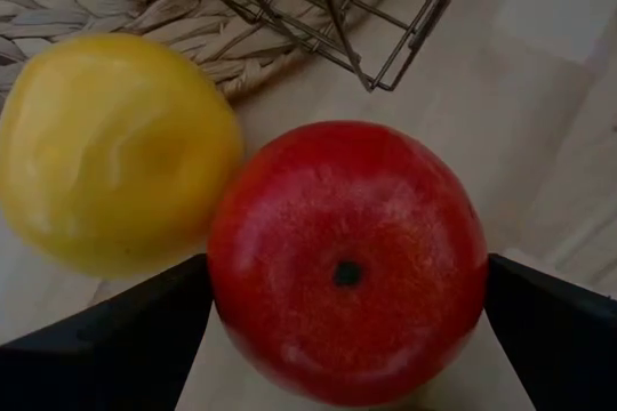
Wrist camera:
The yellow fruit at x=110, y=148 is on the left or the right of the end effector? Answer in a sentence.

The yellow fruit at x=110, y=148 is positioned to the gripper's left.

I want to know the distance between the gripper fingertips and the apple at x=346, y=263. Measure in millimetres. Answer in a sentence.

From the end effector fingertips to the apple at x=346, y=263 it is 30 millimetres.

